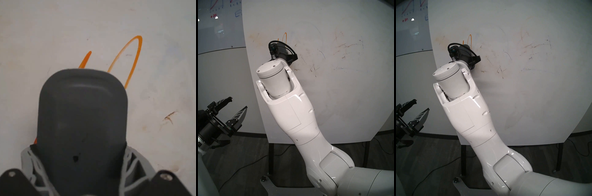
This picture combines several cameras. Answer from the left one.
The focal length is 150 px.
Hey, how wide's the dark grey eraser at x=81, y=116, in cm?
That'd be about 6.0 cm.
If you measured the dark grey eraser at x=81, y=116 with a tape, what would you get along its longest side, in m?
It's 0.086 m long.
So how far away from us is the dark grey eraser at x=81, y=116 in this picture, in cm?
Depth: 8.9 cm.
